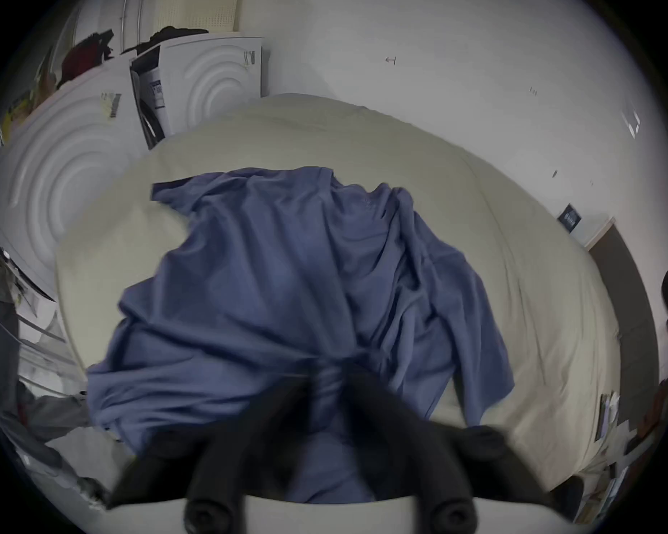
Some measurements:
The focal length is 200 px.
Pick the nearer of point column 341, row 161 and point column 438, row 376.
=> point column 438, row 376
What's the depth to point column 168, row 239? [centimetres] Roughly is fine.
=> 18
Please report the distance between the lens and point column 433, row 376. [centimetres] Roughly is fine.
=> 15
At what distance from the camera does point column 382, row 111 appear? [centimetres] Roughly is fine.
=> 77
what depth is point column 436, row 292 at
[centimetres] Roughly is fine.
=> 19
